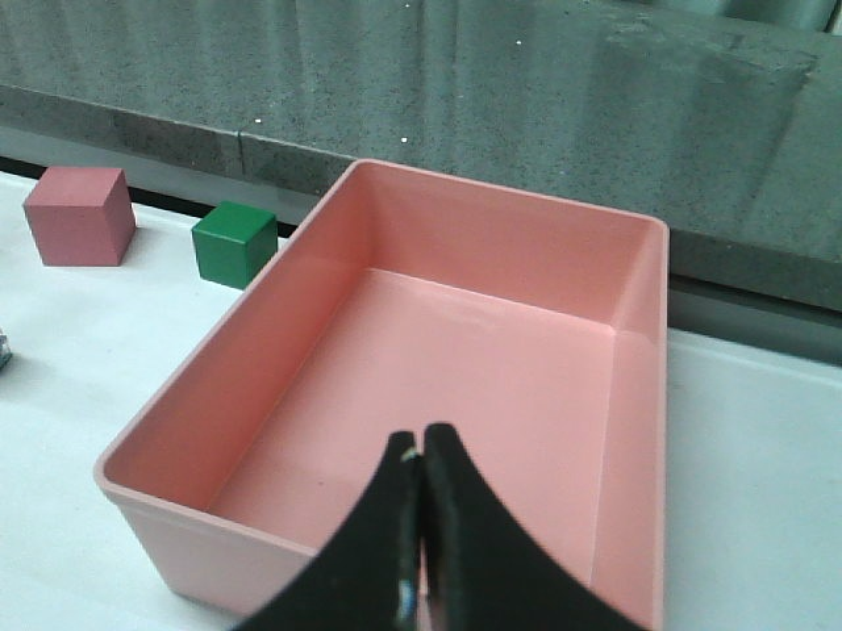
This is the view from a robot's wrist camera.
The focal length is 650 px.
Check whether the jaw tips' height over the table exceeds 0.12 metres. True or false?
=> true
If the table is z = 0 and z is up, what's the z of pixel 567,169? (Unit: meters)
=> 0.092 metres
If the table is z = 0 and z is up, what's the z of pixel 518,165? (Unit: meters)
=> 0.093 metres
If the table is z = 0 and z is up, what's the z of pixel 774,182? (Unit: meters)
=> 0.092 metres
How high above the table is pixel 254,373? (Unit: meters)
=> 0.050 metres
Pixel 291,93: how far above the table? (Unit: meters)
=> 0.095 metres
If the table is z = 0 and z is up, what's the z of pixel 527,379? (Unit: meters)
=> 0.000 metres
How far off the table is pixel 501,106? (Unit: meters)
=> 0.092 metres
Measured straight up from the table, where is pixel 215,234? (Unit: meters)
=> 0.048 metres
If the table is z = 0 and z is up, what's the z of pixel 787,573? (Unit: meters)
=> 0.000 metres
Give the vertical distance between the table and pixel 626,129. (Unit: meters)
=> 0.091 metres
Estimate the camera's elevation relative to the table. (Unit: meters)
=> 0.346 metres
